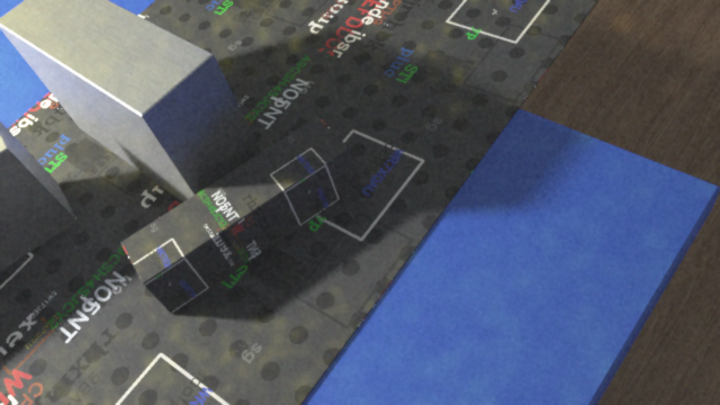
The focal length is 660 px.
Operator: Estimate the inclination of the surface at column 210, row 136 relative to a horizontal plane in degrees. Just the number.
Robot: 90
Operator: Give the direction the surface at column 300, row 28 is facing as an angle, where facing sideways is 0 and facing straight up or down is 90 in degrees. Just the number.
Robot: 90
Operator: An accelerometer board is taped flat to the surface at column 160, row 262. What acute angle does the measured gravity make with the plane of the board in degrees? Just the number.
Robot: 89
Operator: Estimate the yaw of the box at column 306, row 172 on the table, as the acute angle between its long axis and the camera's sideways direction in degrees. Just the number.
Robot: 35
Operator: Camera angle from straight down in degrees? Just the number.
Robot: 37
